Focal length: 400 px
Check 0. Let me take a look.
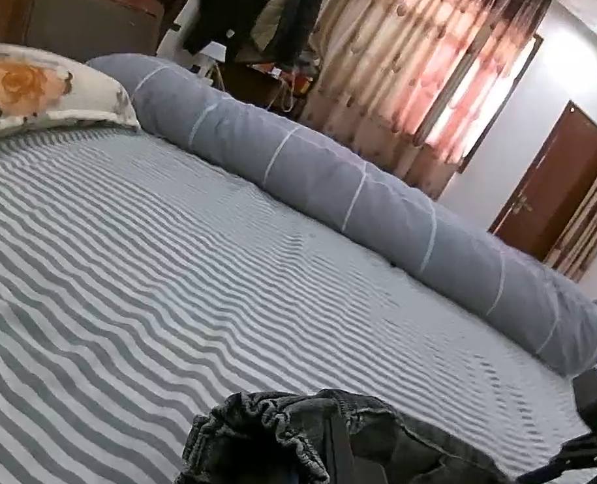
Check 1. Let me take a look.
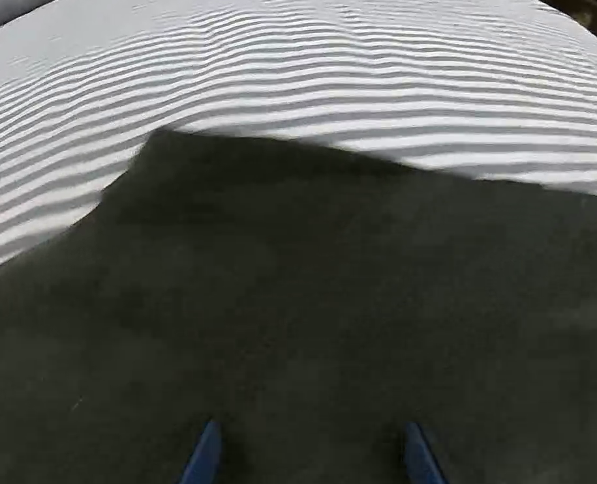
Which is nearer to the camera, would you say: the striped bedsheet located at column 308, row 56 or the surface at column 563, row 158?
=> The surface at column 563, row 158
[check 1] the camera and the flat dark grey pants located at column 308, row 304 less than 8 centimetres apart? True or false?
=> False
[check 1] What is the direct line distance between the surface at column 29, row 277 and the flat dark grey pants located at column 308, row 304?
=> About 11.6 centimetres
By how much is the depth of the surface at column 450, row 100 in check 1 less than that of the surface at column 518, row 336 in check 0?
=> 60.9 centimetres
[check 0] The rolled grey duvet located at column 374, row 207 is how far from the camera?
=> About 83.4 centimetres
